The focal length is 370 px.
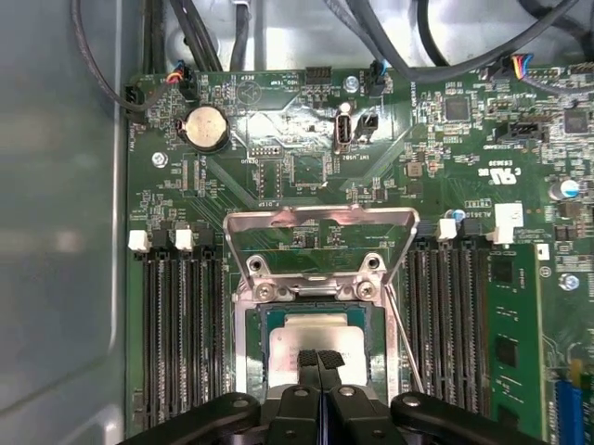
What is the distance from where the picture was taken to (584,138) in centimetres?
17.8

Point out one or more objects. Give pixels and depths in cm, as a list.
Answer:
- thin lever rod (401, 328): 17.1 cm
- cpu cover (320, 220): 17.3 cm
- coin battery (206, 126): 17.4 cm

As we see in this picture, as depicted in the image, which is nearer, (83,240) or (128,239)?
(83,240)

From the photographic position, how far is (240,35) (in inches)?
7.81

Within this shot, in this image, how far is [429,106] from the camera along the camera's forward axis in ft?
0.591

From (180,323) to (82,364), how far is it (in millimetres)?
43

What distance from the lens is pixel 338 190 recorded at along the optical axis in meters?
0.178

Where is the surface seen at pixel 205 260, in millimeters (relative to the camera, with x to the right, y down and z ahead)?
(-42, 16, 173)

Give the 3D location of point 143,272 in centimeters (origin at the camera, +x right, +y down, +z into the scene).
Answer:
(-7.1, 2.1, 17.3)

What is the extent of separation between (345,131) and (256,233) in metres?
0.062

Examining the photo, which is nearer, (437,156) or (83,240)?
(83,240)

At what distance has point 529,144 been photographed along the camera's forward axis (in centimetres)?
17.8

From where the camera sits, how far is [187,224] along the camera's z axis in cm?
17.7

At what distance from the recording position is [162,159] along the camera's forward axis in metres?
0.178

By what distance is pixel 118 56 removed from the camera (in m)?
0.176

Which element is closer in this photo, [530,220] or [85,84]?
[85,84]

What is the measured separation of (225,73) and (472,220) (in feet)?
0.444

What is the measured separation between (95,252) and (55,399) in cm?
5.7
